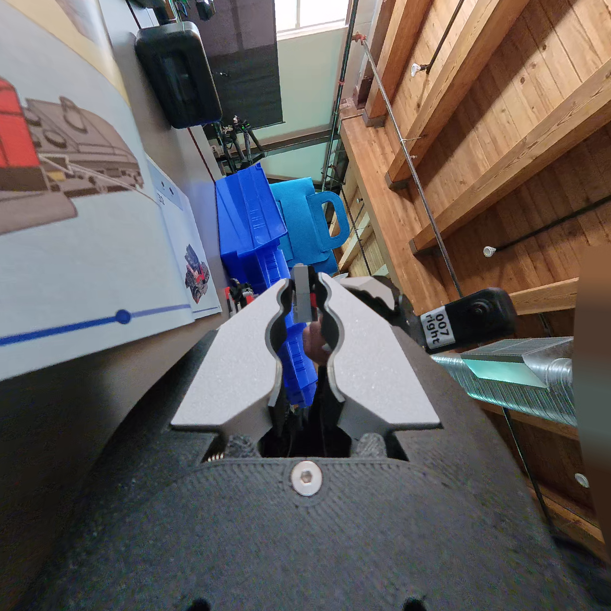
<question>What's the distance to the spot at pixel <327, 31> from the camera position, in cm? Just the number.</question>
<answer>340.7</answer>
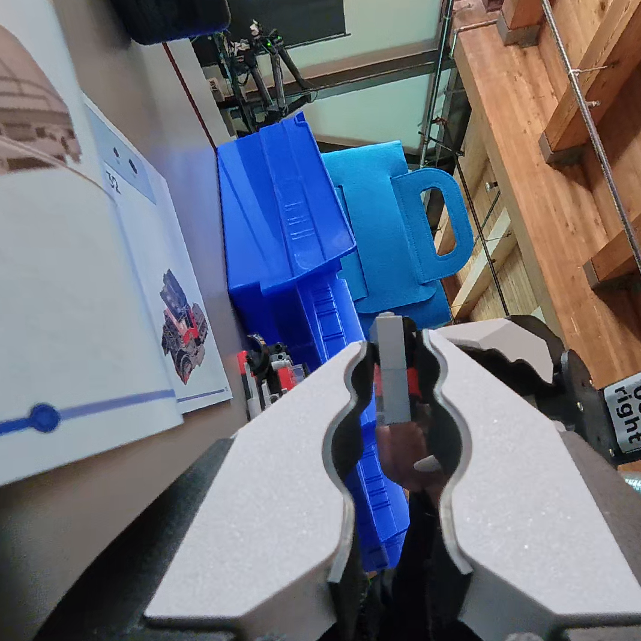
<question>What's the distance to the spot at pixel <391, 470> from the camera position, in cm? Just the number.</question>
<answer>26.4</answer>
